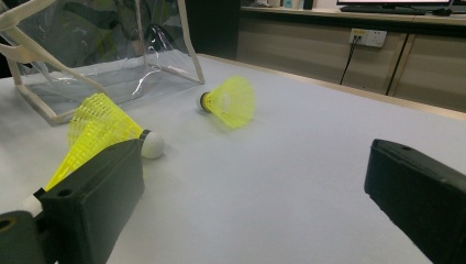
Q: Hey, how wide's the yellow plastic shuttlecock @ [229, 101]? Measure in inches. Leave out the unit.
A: 2.3
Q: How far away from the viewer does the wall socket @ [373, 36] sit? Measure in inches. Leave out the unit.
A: 49.3
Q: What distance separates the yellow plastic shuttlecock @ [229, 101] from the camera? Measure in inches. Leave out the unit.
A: 12.9
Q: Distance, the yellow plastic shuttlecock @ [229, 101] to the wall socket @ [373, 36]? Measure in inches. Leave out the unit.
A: 50.2
